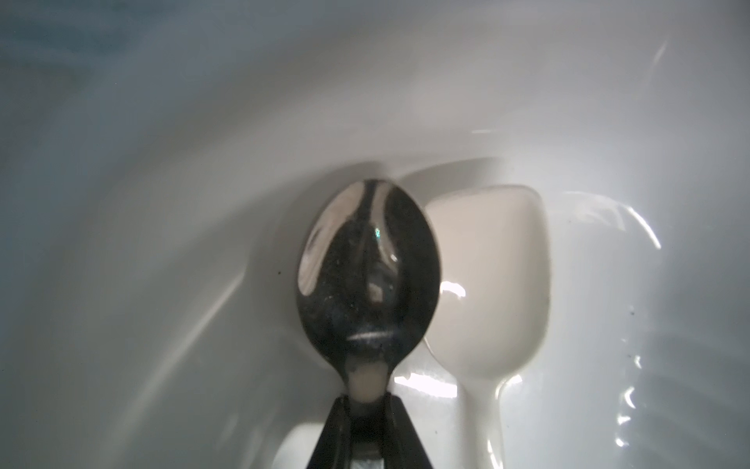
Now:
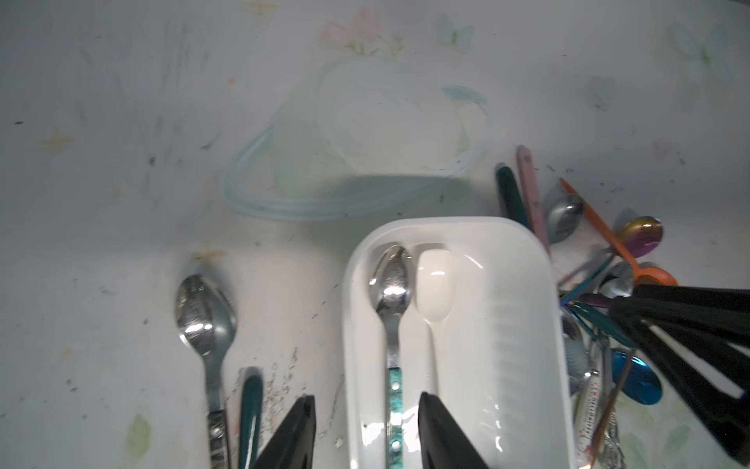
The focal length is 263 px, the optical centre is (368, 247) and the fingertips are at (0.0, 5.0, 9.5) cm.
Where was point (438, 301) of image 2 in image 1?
[485, 329]
